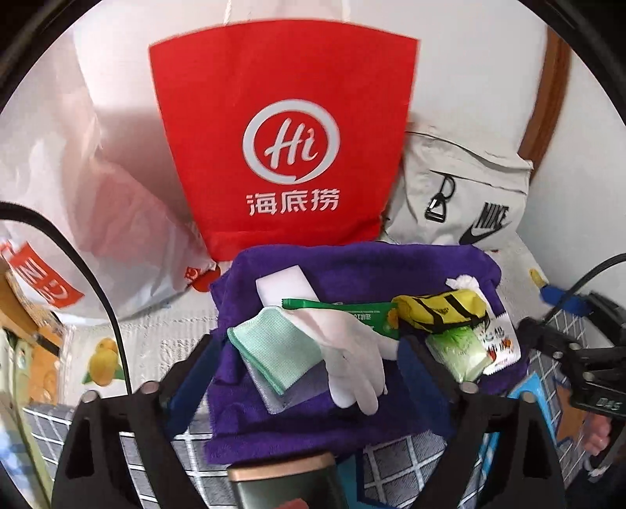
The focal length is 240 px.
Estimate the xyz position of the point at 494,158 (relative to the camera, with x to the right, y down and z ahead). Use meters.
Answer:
(0.287, -0.175, 0.256)

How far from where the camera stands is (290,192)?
0.232 m

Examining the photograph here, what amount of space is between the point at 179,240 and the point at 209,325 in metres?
0.108

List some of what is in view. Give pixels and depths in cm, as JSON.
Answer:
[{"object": "purple towel", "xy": [352, 415], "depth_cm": 19.4}]

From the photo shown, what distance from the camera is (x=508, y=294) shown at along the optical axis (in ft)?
0.974

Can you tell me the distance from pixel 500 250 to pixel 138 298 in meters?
0.588

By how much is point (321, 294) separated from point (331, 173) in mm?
134

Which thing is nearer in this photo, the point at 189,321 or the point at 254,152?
the point at 254,152

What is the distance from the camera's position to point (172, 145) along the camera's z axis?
0.556 feet

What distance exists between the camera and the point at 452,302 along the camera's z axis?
247 millimetres

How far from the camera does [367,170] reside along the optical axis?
0.224m

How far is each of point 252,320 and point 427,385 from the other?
0.154 meters

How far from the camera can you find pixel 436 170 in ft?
0.833

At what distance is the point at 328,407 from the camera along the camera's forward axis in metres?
0.197

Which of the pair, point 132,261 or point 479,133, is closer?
point 132,261

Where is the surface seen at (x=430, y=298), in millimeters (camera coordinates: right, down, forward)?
(148, 32, 266)

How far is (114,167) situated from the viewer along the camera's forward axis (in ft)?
0.519
